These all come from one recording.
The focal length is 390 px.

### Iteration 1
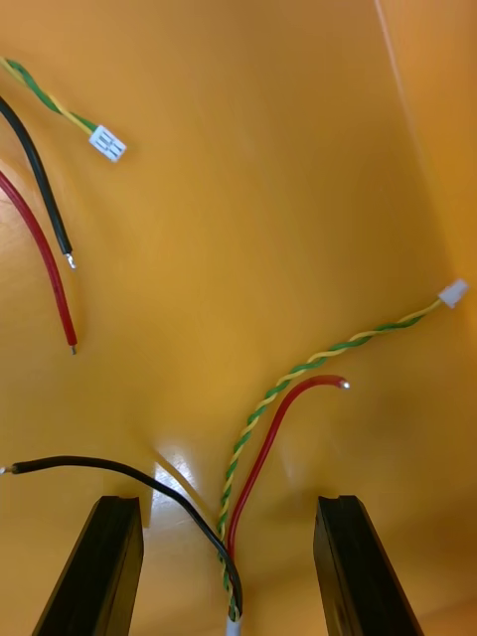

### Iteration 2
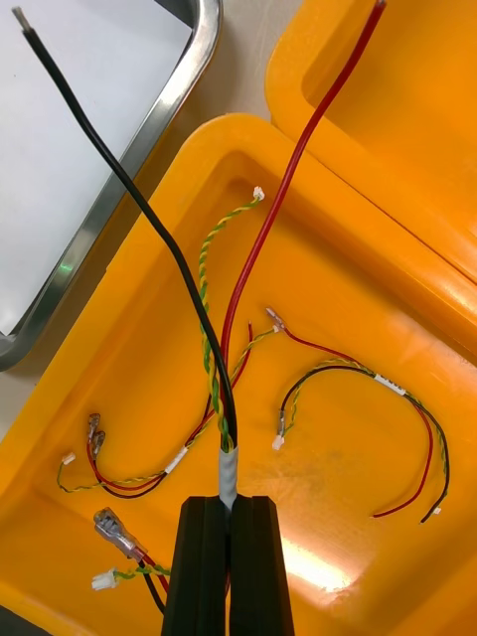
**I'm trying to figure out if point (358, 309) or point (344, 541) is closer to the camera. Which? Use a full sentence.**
Comparing point (358, 309) and point (344, 541), the smaller distance from the camera belongs to point (358, 309).

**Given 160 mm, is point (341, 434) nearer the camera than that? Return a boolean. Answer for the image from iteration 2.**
false

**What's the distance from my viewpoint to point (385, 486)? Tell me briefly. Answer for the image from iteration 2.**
Point (385, 486) appears at a camera distance of 280 mm.

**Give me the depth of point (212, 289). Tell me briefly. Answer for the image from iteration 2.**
The scene depth at point (212, 289) is 248 mm.

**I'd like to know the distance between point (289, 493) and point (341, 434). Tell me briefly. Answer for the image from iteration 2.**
distance from point (289, 493) to point (341, 434) is roughly 59 mm

